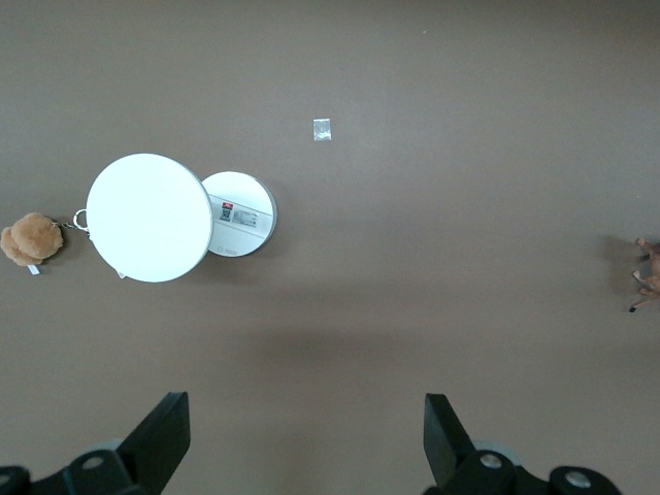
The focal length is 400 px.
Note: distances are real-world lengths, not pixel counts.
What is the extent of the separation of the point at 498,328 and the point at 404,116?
0.345 m

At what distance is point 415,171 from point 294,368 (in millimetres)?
346

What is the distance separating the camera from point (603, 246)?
58.6 cm

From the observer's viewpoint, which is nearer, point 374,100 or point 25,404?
point 374,100

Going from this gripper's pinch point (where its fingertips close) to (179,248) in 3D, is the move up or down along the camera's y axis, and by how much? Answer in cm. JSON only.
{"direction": "up", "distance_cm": 6.6}

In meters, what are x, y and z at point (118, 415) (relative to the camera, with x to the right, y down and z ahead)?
(-0.339, 0.257, 0.625)

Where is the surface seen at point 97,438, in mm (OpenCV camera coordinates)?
(-375, 297, 630)

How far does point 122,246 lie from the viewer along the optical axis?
1.203 ft

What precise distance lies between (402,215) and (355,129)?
0.459 feet

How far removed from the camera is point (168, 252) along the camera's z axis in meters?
0.367

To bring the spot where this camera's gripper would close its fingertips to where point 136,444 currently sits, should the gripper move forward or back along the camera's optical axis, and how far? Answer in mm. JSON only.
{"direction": "back", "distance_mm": 50}

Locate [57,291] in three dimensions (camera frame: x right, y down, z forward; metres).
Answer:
(-0.418, 0.060, 0.600)

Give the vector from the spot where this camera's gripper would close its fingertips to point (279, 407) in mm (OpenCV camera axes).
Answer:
(-73, 181, 458)

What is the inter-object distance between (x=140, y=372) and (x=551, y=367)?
63.4 centimetres

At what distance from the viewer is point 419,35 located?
0.549 m

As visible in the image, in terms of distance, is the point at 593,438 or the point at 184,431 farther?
the point at 593,438

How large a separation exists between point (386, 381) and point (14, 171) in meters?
0.631

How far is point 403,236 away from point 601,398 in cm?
40.4

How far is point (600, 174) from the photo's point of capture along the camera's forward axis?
0.572m

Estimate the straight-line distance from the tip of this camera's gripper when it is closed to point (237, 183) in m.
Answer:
0.428

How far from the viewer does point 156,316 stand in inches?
23.79

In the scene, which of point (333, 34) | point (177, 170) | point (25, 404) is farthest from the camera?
point (25, 404)

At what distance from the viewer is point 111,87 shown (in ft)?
1.840

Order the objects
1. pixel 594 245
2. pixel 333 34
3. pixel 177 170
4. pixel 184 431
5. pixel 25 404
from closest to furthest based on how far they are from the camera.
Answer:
pixel 184 431 < pixel 177 170 < pixel 333 34 < pixel 594 245 < pixel 25 404

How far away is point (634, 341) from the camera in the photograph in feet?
1.984

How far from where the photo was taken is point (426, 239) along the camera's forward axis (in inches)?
23.10

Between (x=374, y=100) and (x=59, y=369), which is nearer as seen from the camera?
(x=374, y=100)
